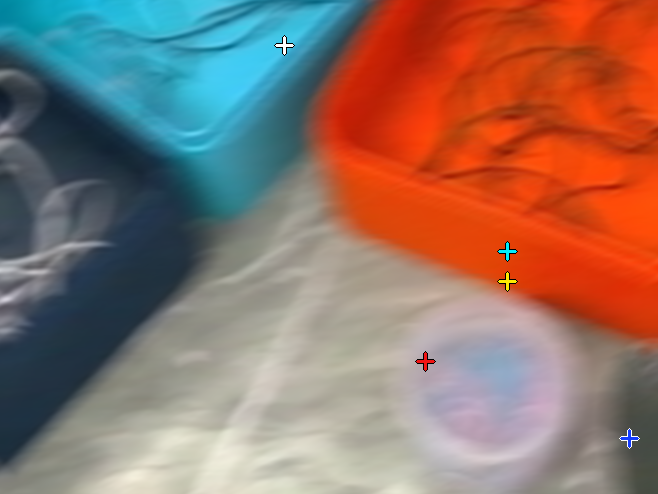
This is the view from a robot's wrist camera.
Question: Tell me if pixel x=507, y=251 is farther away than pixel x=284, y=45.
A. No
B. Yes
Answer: A

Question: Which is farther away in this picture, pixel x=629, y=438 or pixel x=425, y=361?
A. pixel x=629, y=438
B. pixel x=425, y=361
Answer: B

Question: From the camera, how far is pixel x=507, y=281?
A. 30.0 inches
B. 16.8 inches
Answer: B

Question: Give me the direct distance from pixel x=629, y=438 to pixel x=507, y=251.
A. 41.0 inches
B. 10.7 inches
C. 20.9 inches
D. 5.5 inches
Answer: B

